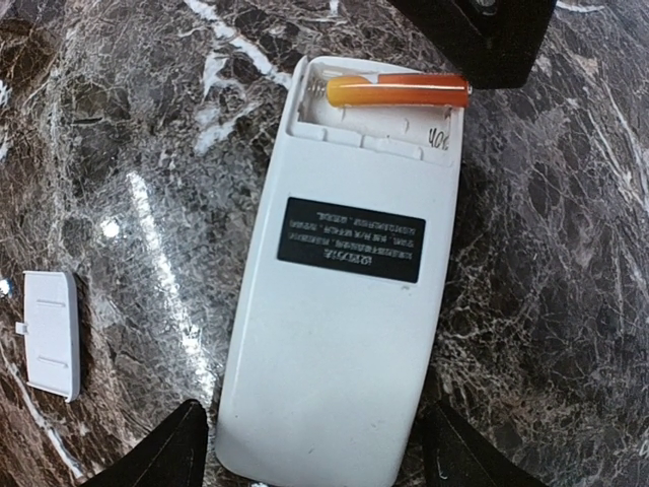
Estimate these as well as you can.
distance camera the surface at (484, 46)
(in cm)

6.3 centimetres.

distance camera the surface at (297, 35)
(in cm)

11.8 centimetres.

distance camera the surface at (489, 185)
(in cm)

10.7 centimetres.

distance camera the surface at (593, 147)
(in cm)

10.6 centimetres.

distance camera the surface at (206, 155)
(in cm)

11.3 centimetres.

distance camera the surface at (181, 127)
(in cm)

11.5 centimetres.

